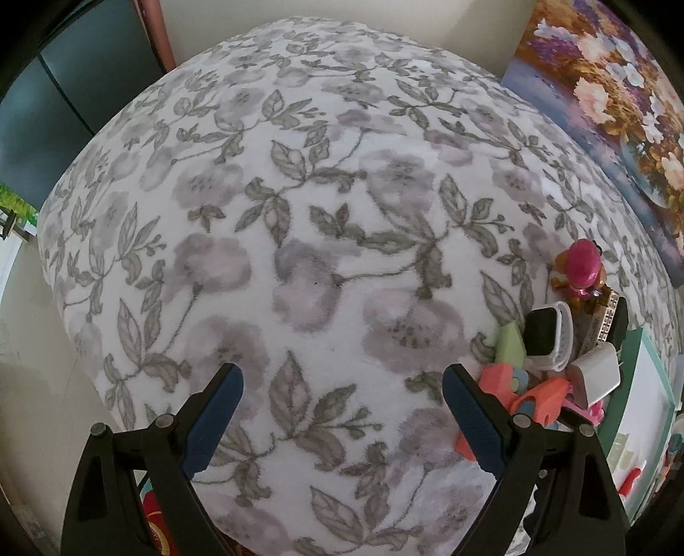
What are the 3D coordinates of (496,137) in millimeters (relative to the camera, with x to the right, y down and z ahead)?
(179, -180, 223)

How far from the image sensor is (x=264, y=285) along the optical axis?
17.1 cm

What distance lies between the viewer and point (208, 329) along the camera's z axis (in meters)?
0.16

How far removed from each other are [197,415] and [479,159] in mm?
287

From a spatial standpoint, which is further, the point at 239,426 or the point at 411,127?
the point at 411,127

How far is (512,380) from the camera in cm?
14.2

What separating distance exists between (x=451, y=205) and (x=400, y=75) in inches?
8.67

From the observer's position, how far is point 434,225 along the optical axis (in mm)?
187

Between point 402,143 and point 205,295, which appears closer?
point 205,295

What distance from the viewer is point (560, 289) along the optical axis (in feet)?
0.58

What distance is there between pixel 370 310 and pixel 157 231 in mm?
189

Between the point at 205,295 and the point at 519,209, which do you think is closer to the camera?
the point at 205,295

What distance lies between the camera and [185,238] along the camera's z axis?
0.588 feet

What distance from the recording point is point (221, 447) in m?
0.14

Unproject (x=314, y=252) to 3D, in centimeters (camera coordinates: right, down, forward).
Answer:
(-1.8, -2.8, 17.8)

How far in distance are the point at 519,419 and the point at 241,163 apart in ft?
0.83

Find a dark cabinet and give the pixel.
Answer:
(64,86)

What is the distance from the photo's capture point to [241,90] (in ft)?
0.77
